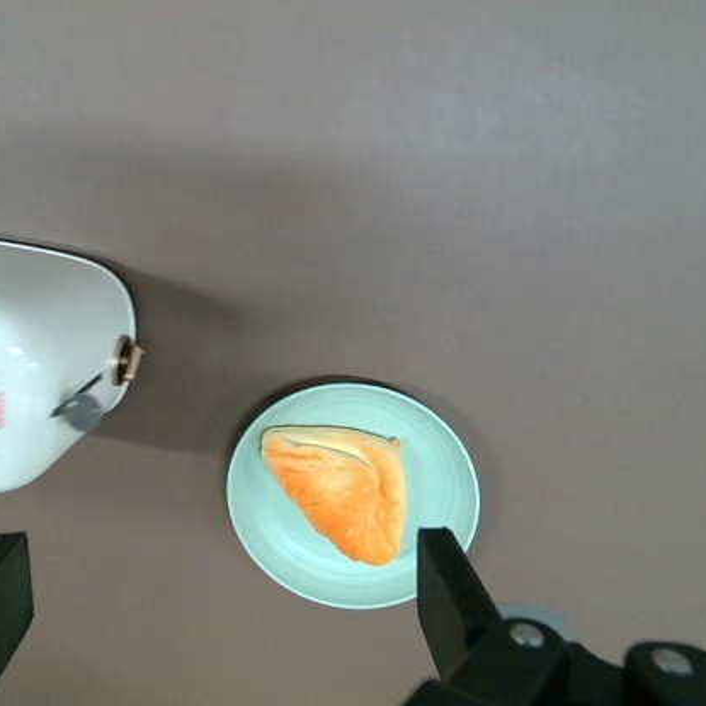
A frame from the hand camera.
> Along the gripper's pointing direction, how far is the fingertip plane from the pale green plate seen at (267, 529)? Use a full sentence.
In the pointing direction, the distance still to close between the jaws and the pale green plate seen at (267, 529) is 37.9 cm.
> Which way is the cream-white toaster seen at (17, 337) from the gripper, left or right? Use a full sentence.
To bring the tool in line with the cream-white toaster seen at (17, 337), nudge it left.
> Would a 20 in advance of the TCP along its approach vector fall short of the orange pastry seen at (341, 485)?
No
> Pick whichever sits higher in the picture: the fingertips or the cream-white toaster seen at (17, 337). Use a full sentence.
The cream-white toaster seen at (17, 337) is higher in the picture.
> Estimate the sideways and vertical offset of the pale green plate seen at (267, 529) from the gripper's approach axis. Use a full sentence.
The gripper should go 0.5 cm to the right and 19.3 cm down.
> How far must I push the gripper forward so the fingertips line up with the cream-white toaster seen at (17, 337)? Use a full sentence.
The axial distance from the jaws to the cream-white toaster seen at (17, 337) is 23.1 cm.
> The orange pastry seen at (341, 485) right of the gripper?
Yes
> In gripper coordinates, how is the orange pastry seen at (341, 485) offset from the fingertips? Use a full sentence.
The gripper should go 6.1 cm to the right, 13.0 cm down and 32.6 cm forward.
